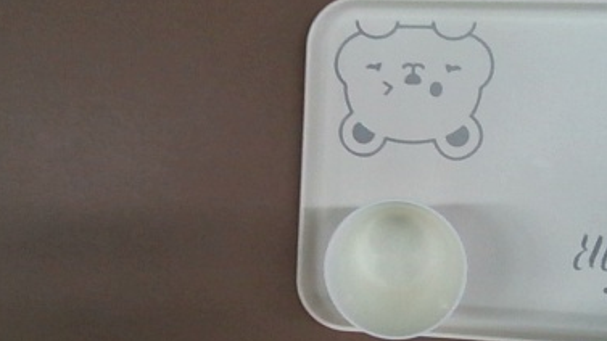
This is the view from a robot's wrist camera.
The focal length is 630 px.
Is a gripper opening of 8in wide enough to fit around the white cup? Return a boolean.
true
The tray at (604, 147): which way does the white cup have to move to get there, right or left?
right
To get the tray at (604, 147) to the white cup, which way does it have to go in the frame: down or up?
down
